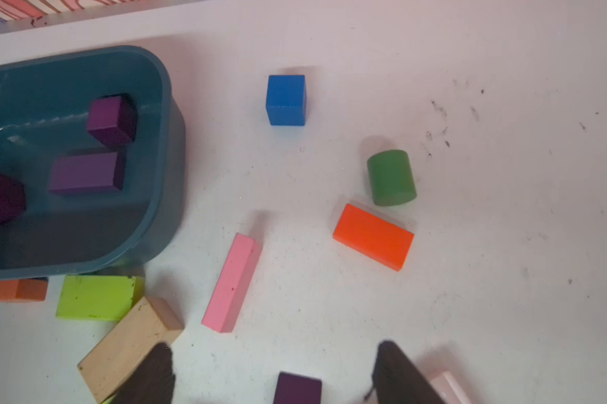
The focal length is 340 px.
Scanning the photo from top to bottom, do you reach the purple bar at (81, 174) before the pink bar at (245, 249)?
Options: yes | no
yes
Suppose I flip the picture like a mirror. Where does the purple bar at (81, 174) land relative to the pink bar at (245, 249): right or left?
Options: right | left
right
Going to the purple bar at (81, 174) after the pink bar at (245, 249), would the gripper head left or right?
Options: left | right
left
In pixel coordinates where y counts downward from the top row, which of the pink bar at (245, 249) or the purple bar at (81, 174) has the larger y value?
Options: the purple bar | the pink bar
the pink bar
